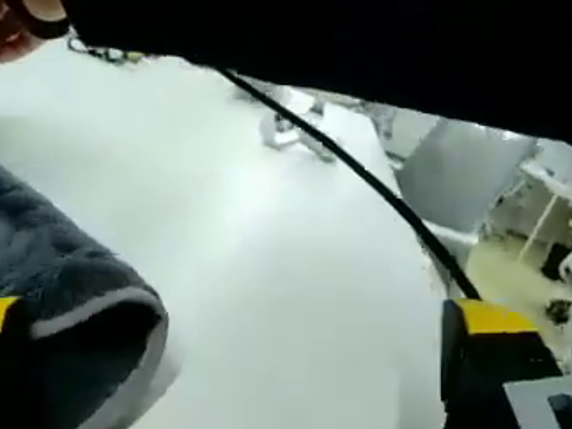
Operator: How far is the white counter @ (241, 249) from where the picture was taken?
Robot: Roughly 24.1 cm.
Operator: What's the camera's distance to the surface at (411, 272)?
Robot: Approximately 29.5 cm.
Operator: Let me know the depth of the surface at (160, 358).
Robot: About 13.1 cm from the camera.
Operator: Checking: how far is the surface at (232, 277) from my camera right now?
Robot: Depth: 21.0 cm.
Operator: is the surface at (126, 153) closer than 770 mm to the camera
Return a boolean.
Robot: True
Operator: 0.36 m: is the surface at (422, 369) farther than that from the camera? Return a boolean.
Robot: False
